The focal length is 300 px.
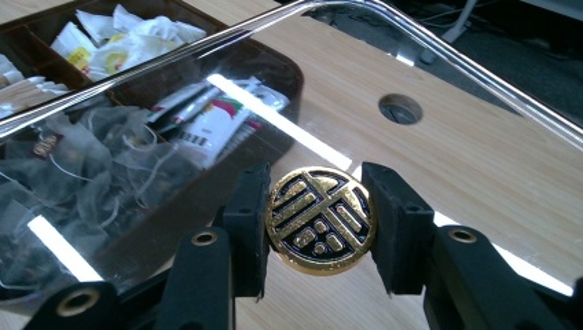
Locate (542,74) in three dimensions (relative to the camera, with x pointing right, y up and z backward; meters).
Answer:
(1.242, 0.444, -1.465)

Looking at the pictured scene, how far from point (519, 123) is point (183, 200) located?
0.356 meters

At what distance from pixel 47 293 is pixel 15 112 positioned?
14.9cm

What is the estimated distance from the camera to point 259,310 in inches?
7.94

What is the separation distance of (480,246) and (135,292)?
2.86 inches

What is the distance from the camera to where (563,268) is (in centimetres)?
23.3

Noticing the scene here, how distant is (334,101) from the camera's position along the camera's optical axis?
32.9 centimetres

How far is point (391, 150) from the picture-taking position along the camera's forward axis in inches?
11.53

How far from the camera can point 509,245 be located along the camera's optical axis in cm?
24.2

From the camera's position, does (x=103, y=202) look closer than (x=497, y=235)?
Yes

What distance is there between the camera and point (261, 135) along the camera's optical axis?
22.6 centimetres

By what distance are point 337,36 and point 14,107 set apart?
0.354 meters

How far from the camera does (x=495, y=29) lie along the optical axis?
1657 mm

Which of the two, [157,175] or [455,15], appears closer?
[157,175]

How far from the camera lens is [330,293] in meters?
0.211

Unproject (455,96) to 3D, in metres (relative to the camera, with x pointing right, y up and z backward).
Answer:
(0.193, 0.079, -0.348)

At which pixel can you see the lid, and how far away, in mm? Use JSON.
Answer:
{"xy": [440, 129], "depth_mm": 314}

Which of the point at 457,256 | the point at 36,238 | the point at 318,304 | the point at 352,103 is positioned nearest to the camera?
the point at 457,256
